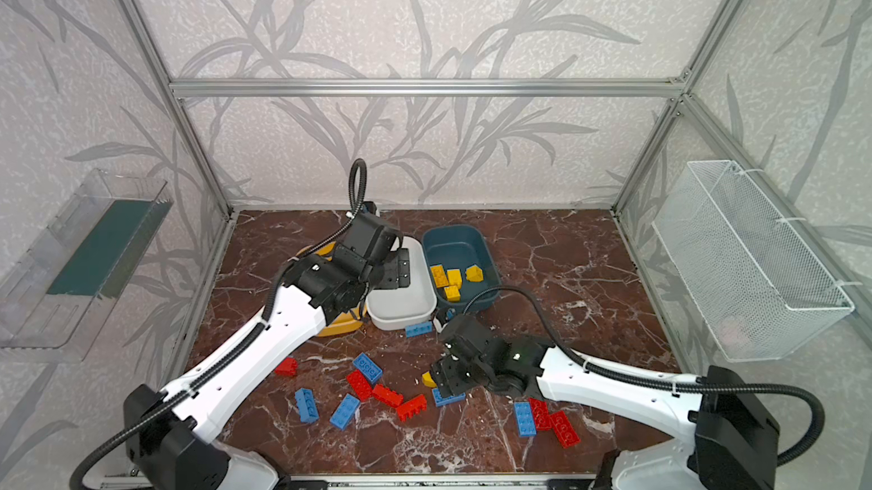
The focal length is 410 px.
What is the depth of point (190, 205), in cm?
110.0
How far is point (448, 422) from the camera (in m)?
0.85
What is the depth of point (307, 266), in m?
0.53
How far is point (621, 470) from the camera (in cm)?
63.2
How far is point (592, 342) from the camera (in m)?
0.96
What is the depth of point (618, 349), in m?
0.95
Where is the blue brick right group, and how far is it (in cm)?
(524, 416), 83.9 cm
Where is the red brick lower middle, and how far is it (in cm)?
(411, 409), 83.9 cm
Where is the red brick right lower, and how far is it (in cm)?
(566, 434), 81.3 cm
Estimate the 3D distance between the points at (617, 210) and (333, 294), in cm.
105.8
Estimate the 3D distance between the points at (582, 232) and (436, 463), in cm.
74.4
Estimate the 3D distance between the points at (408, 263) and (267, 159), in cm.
64.8
